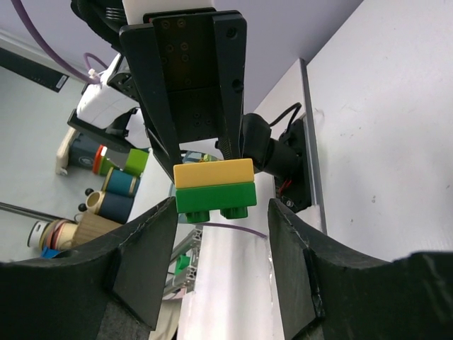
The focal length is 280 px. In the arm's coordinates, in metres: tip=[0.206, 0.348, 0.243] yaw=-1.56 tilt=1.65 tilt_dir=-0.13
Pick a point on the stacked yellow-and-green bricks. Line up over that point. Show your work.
Stacked yellow-and-green bricks: at (214, 183)
Where the gripper would land: right of the picture
Gap right in the picture ≈ 0.015 m (measured parallel to the ground, though from here the point appears left of the landing spot)
Gap up in the picture ≈ -0.005 m
Picture right, in the arm's axes = (cos(yaw), sin(yaw)) = (cos(-1.56), sin(-1.56)) = (0.011, -1.000)
Picture up, in the arm's axes = (-sin(yaw), cos(yaw)) = (1.000, 0.011)
Move = gap right · picture right + gap up · picture up = 0.015 · (0.011, -1.000) + (-0.005) · (1.000, 0.011) = (-0.005, -0.015) m
Target = tip + move = (0.206, 0.348) + (-0.005, -0.015) = (0.201, 0.333) m
Distance to move = √((-0.005)² + (-0.015)²) = 0.016 m
Lined up already (within 0.02 m)? 0.016 < 0.02, so yes
